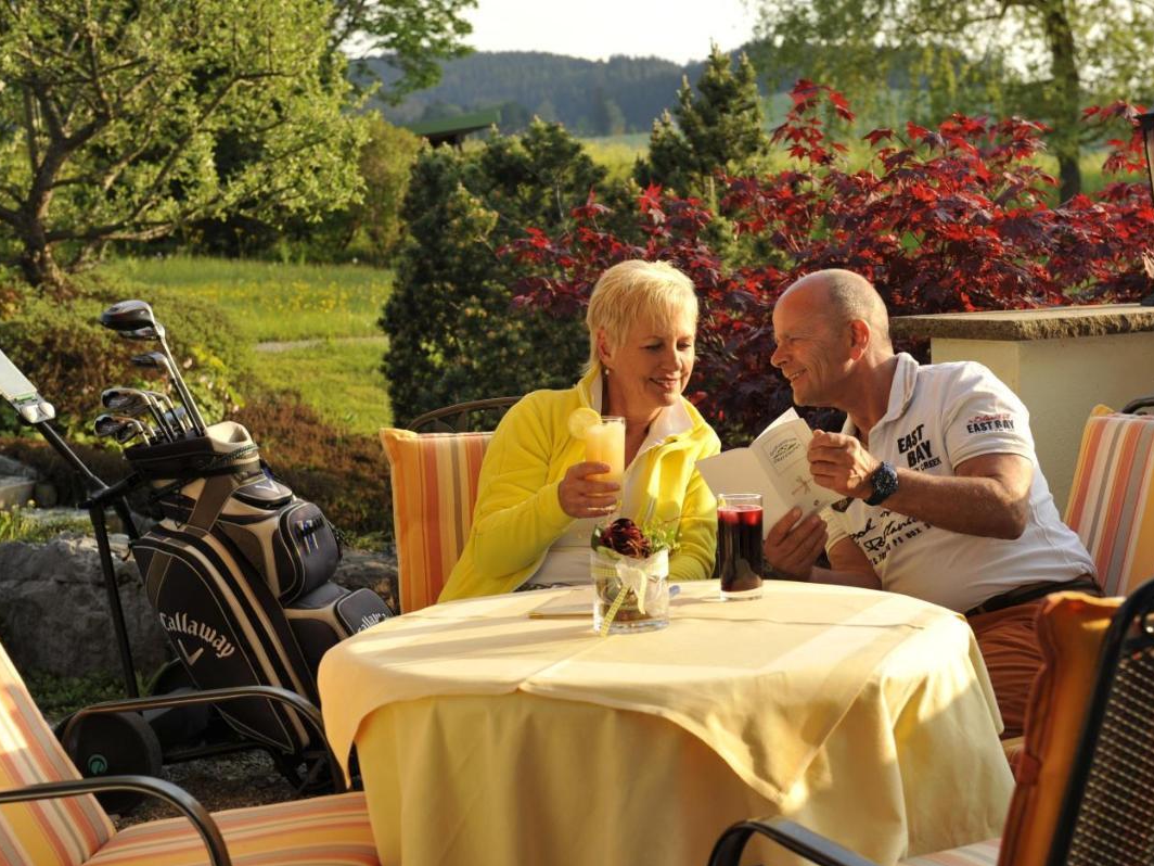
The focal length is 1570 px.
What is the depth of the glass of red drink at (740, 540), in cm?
281.8
